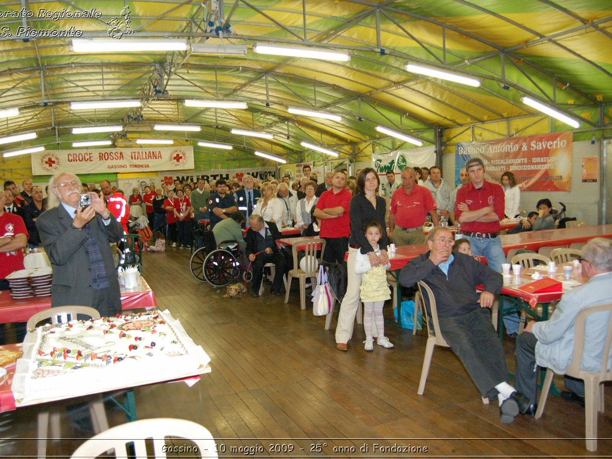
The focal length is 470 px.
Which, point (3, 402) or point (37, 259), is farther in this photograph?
point (37, 259)

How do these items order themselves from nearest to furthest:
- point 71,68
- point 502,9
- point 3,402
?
point 3,402
point 502,9
point 71,68

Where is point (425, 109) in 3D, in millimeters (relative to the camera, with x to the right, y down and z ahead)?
(3239, -3248, 12752)

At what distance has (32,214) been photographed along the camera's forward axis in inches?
267

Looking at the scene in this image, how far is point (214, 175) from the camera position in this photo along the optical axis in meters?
22.7

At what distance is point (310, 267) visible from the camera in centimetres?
609

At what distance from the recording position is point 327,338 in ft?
16.2

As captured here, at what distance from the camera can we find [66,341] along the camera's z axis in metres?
2.47

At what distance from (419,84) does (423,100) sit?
1.02m

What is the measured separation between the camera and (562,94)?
387 inches

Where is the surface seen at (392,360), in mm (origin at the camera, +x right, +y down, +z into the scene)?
(776, 1180, 4242)

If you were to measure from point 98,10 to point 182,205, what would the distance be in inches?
219

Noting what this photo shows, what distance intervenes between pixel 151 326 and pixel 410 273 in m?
1.89

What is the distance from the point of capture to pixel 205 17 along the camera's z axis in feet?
25.3

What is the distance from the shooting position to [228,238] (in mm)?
7523

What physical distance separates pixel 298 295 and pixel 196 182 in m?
16.5

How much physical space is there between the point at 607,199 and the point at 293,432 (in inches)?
360

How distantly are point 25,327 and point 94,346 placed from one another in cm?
260

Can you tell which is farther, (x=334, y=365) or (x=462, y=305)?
(x=334, y=365)

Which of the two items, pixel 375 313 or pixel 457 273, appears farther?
pixel 375 313

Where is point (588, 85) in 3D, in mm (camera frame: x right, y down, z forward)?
(5419, -2765, 9139)

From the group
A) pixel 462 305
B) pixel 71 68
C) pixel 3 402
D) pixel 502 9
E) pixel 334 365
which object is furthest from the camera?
pixel 71 68

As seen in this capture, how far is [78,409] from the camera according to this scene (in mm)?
3461
